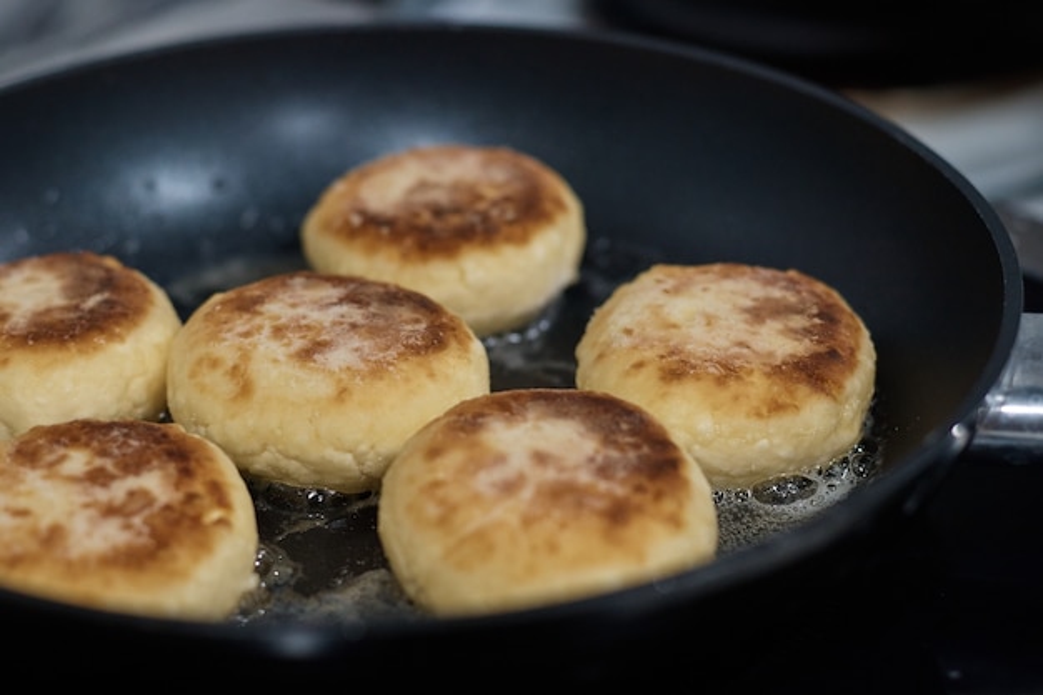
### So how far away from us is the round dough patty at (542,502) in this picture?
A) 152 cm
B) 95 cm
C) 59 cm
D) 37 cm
D) 37 cm

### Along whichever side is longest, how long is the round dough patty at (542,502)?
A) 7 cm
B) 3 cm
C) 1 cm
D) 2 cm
A) 7 cm

